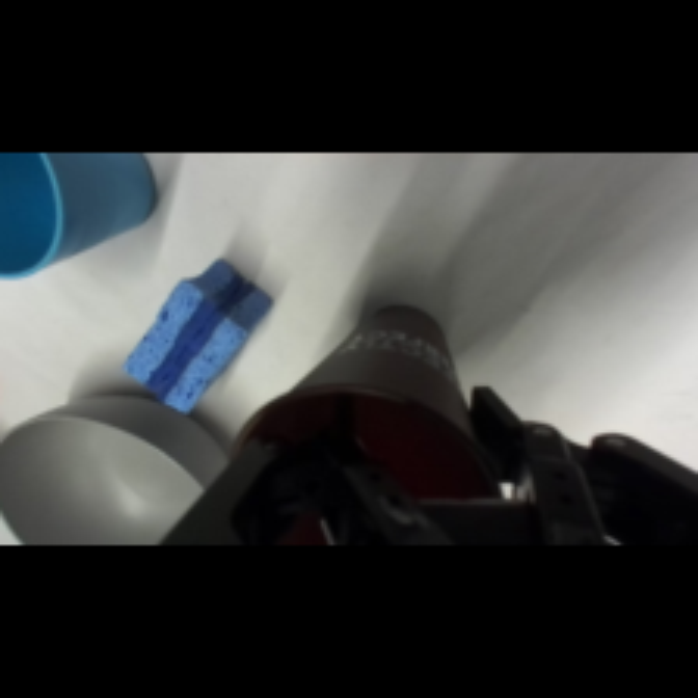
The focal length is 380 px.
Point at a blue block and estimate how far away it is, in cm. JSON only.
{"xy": [207, 319], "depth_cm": 19.5}
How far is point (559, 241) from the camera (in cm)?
20.4
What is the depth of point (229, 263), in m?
0.235
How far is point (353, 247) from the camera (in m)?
0.221
